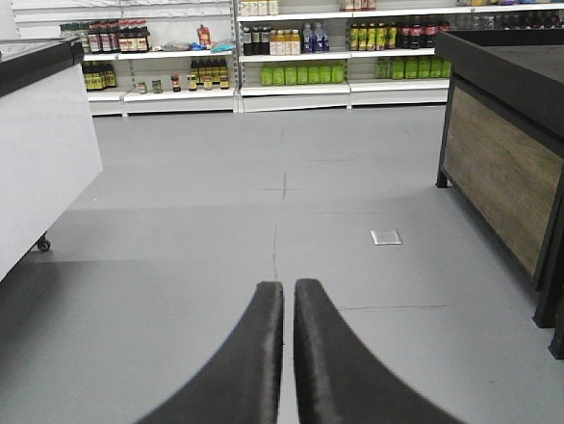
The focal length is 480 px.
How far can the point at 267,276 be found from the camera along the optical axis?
5.933 feet

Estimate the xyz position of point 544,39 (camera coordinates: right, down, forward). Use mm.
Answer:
(1208, -798, 2184)

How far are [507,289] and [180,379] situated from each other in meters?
1.12

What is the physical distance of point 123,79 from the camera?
4.15 meters

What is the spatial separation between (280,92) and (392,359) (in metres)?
2.86

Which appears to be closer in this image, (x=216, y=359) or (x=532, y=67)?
(x=216, y=359)

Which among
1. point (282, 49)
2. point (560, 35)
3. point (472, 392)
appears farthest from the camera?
point (282, 49)

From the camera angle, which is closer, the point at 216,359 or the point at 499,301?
the point at 216,359

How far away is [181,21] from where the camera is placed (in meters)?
3.99

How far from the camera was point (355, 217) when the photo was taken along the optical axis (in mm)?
2205

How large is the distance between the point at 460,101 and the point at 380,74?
2.08 metres

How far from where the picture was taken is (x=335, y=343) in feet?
0.29

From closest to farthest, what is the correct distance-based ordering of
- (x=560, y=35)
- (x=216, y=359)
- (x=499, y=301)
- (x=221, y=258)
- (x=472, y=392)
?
1. (x=216, y=359)
2. (x=472, y=392)
3. (x=499, y=301)
4. (x=221, y=258)
5. (x=560, y=35)

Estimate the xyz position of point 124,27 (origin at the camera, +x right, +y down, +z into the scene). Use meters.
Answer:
(-1.269, -1.490, 3.833)

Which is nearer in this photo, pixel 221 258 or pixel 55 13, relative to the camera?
pixel 221 258

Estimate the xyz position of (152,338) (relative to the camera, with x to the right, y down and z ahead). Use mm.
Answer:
(-407, 398, 1524)

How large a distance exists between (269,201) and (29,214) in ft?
3.92

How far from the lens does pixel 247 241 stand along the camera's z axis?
204.8 centimetres

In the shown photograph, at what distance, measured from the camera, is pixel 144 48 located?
382.3 centimetres

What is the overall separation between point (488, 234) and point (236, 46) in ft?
9.09

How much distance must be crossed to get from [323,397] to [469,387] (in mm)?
1393

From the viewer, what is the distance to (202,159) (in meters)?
2.98

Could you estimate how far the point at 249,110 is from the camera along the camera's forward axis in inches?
155.07
